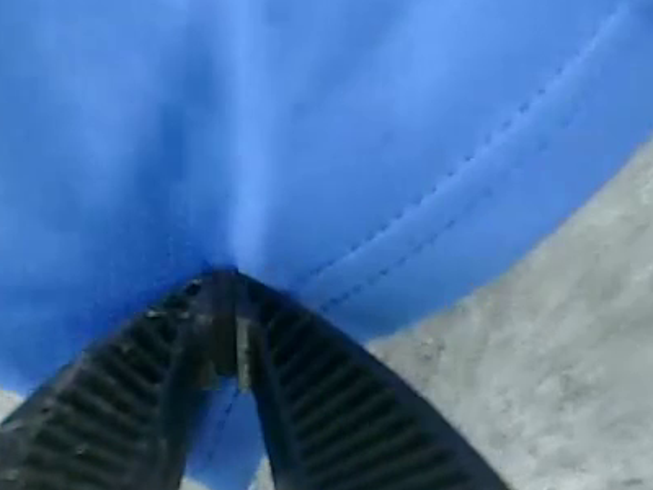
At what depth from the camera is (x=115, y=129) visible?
115mm

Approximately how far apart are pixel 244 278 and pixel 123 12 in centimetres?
4.7

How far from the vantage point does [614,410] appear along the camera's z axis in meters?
0.15

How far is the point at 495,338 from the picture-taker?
0.14 meters

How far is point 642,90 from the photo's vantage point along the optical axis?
11.5 cm

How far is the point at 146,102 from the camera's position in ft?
0.37

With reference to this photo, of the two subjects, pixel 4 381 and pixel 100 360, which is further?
pixel 4 381

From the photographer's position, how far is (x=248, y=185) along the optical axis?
0.12 metres

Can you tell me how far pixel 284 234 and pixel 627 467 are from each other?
0.09m

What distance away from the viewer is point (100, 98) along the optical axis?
0.371ft

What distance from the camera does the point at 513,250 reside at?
0.411 feet

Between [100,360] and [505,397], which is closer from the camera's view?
[100,360]

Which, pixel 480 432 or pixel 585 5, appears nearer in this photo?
pixel 585 5

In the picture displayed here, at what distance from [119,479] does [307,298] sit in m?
0.05

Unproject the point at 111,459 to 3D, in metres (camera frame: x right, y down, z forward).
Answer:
(-0.026, 0.026, 0.089)

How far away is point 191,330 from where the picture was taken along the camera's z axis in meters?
0.11

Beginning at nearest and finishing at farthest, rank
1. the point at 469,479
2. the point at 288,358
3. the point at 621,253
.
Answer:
the point at 469,479, the point at 288,358, the point at 621,253

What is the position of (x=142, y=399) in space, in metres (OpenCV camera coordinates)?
(-0.024, 0.020, 0.098)

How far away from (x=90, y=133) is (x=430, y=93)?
0.177 feet

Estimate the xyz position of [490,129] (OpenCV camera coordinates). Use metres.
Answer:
(0.026, -0.018, 0.118)

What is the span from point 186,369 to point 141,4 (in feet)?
0.18

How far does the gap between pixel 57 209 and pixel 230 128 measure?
0.105 feet

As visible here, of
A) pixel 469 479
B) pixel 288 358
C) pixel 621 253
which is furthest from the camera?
pixel 621 253
